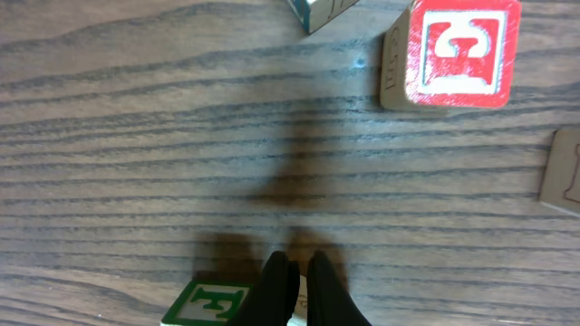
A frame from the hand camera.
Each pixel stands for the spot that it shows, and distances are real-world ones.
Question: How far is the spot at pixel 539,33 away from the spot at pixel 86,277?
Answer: approx. 21.2cm

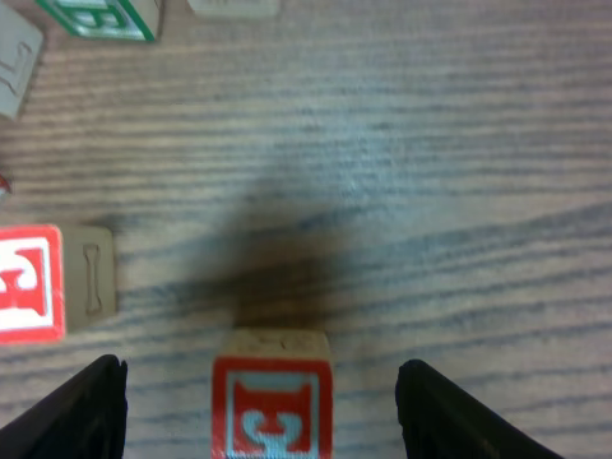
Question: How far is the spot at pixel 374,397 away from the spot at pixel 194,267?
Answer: approx. 6.9cm

